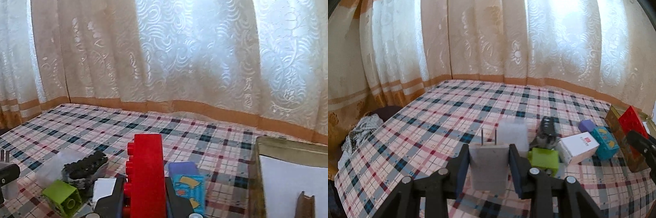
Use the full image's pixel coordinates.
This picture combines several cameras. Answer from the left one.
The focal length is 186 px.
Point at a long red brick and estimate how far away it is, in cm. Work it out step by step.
Position in the image: (146, 183)
Opposite edges: (125, 186), (165, 184)
Apparent size = √((165 - 125)² + (186 - 184)²) = 40 px
True size ≈ 2.3 cm
Depth = focal length · true size / apparent size = 186 · 2.3 / 40 = 10.7 cm
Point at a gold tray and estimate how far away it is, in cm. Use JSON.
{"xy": [259, 183], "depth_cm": 16.8}
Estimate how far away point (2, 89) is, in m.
0.801
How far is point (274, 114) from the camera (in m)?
0.332
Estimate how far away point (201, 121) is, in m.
0.419
